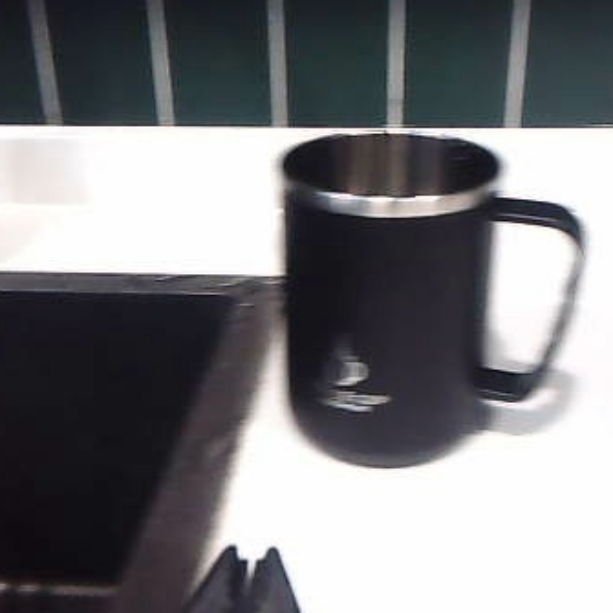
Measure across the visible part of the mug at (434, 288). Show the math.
True size ≈ 12.3 cm
Opposite edges: (431, 136), (439, 453)
Apparent size = √((439 − 431)² + (453 − 136)²) = 317 px
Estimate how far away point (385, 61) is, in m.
0.533
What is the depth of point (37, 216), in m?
0.562
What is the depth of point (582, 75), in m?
0.529
